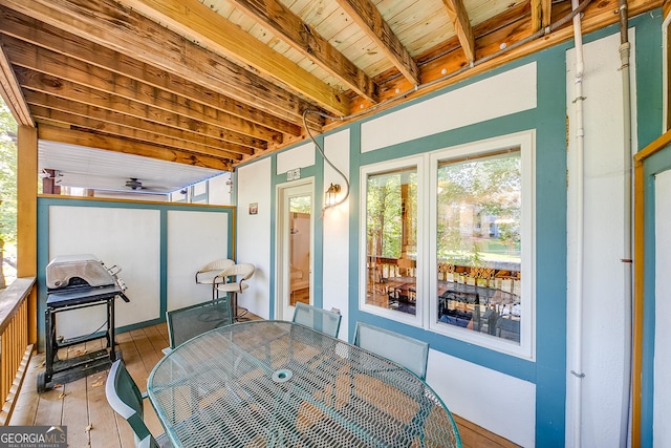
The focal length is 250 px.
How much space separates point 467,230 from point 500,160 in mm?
595

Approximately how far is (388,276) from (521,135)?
5.34 feet

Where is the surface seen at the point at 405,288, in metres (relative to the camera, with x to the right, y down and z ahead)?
(0.69, 0.63, 2.47)

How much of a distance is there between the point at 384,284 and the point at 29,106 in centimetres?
420

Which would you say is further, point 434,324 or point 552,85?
point 434,324

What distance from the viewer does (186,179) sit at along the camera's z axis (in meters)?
5.84

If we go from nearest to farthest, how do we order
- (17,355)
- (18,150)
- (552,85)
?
(552,85)
(17,355)
(18,150)

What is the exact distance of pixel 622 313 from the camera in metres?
1.45

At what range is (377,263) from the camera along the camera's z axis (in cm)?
268

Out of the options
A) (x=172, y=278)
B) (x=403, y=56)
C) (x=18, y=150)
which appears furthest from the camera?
(x=172, y=278)

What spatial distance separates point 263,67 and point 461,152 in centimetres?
173

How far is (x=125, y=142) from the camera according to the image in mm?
3691

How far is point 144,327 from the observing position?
3688mm

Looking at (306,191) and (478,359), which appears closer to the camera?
(478,359)

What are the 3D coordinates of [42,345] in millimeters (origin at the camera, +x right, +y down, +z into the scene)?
(-3450, 1432, 2938)

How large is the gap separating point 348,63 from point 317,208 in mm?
1636

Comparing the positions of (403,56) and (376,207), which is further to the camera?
(376,207)

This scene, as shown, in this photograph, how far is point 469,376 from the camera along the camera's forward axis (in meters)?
1.98

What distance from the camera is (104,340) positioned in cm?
329

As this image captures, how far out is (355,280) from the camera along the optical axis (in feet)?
8.97

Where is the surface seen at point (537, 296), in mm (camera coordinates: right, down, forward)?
(1378, 494, 1704)

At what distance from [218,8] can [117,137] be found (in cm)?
310

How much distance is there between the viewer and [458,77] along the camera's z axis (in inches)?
79.9
